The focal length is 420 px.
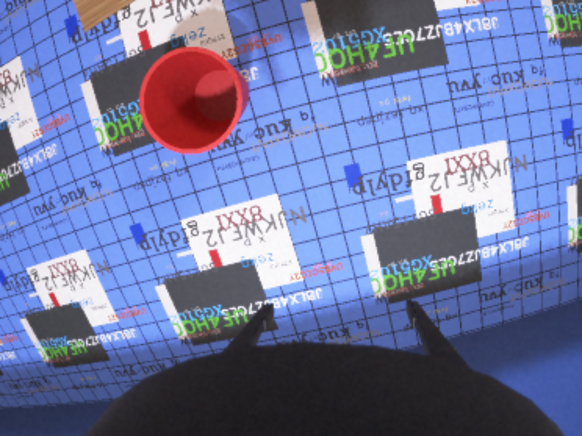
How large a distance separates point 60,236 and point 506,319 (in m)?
0.46

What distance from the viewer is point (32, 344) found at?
432 mm

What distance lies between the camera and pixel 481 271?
36.3 cm

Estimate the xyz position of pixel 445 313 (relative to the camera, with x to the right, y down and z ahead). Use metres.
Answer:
(0.148, 0.092, 0.379)

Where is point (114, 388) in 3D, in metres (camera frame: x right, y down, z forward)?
(-0.213, 0.197, 0.441)

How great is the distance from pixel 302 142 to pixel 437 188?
0.393 ft

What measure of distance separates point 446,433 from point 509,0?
1.198 ft

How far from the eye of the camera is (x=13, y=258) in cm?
39.5

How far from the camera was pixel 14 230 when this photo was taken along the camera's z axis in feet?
1.26

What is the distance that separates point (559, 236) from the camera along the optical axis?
1.134 ft

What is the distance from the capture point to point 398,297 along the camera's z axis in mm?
377

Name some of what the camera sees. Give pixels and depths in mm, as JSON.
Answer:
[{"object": "cup", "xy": [193, 100], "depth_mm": 324}]

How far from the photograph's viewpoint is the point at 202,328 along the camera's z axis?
1.320 ft

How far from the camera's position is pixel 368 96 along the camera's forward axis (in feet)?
1.05
